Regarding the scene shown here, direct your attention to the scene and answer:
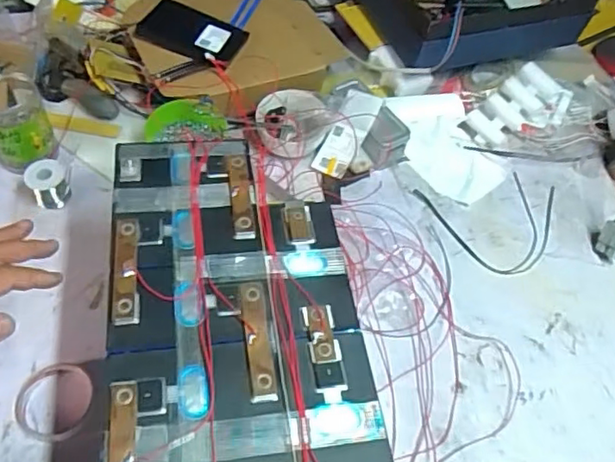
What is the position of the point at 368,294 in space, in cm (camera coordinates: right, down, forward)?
(8.0, 8.2, 78.4)

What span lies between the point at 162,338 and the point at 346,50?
2.169 ft

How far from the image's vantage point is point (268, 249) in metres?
0.581

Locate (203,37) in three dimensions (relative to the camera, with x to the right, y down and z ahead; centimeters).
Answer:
(-16.8, -31.0, 89.9)

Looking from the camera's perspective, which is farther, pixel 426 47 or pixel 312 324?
pixel 426 47

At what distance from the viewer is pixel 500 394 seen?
73.7cm

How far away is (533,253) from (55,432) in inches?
26.19

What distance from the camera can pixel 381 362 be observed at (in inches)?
29.17

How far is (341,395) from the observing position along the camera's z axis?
50.9 centimetres

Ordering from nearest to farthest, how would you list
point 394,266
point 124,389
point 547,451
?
point 124,389, point 547,451, point 394,266

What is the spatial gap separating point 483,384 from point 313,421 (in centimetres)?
32.8

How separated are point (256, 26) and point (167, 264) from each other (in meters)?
0.582

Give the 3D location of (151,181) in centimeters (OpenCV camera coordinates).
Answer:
(-16.7, -5.3, 61.0)

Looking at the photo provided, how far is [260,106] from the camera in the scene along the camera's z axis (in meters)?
0.888

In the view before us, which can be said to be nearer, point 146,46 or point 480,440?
point 480,440

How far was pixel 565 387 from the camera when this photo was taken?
0.753 metres

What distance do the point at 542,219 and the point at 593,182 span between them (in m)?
0.123

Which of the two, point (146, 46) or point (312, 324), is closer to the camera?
point (312, 324)

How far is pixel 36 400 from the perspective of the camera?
0.668 m

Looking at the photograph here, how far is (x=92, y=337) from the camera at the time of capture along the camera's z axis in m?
0.721

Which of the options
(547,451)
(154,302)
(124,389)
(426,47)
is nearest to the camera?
(124,389)

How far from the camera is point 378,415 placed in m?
0.504

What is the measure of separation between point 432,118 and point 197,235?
1.710ft
